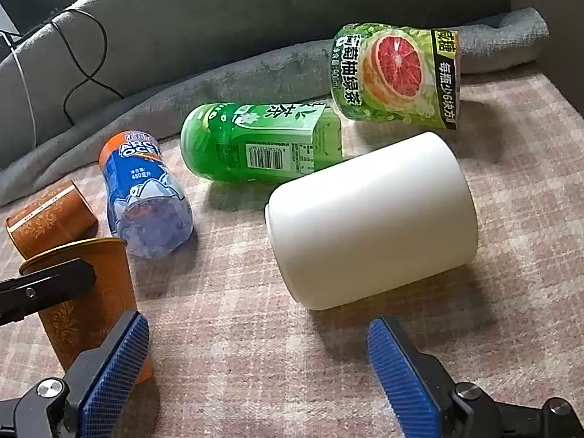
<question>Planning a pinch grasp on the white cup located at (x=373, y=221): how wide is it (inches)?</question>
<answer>3</answer>
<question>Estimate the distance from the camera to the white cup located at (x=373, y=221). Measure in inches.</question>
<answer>6</answer>
